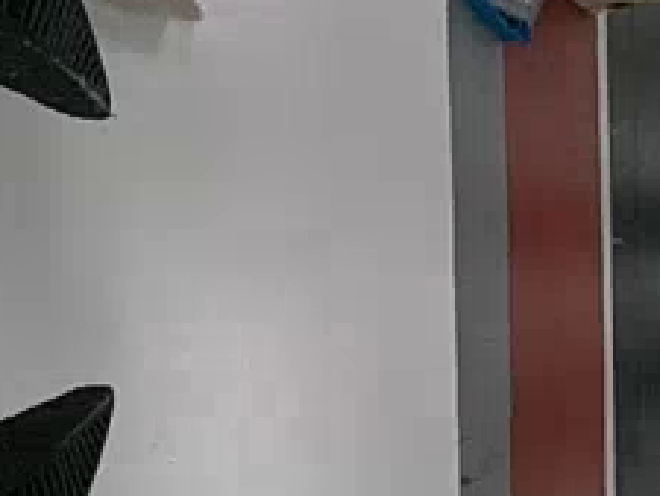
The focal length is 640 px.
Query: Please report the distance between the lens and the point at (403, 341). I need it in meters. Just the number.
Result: 0.461
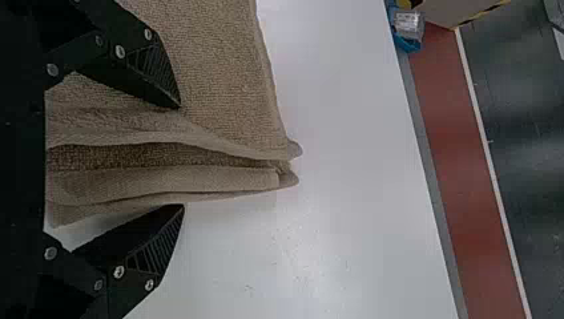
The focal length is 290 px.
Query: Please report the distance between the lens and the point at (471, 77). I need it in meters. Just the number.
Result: 2.533
